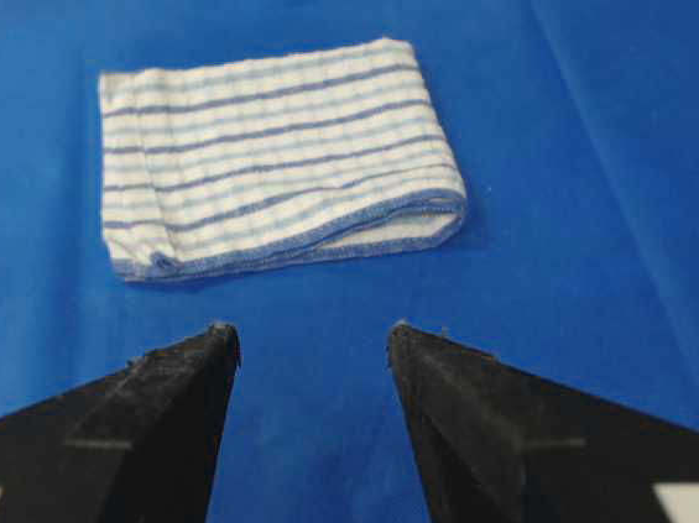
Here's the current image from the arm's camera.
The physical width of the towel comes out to 18 centimeters.
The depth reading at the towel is 43 centimeters.
